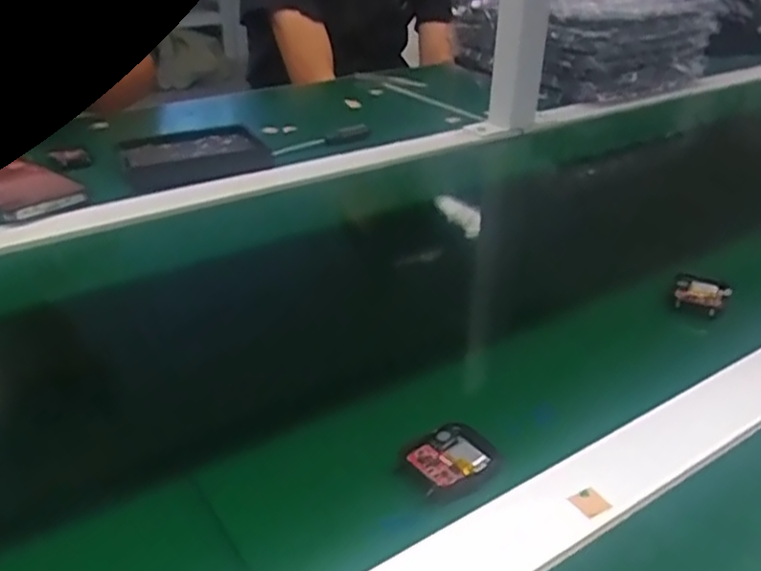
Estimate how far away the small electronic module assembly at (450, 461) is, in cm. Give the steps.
Endpoints: (431, 490), (488, 442)
Real size ≈ 3.7 cm
Apparent size = √((488 - 431)² + (490 - 442)²) = 75 px
Focal length ≈ 710 px
Distance = focal length · real size / apparent size = 710 · 3.7 / 75 = 35.0 cm
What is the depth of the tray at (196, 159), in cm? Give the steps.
Endpoints: (124, 171), (264, 143)
Real size ≈ 14.5 cm
Apparent size = √((264 - 124)² + (171 - 143)²) = 143 px
Distance = focal length · real size / apparent size = 710 · 14.5 / 143 = 72.0 cm
